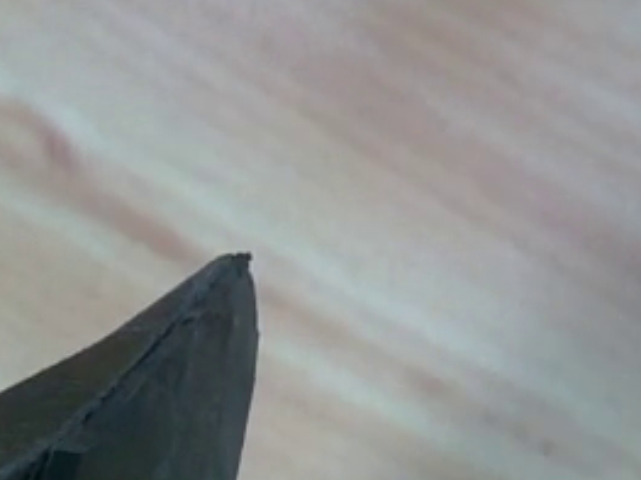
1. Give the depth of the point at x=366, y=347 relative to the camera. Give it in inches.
Around 11.0 in.
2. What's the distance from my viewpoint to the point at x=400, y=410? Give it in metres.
It's roughly 0.289 m from the lens.
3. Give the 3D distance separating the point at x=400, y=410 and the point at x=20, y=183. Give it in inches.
Somewhere around 4.5 in.
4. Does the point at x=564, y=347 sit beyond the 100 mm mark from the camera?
Yes
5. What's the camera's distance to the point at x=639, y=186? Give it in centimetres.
24.3 cm, roughly.
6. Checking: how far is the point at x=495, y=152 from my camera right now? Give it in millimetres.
I'd estimate 244 mm.
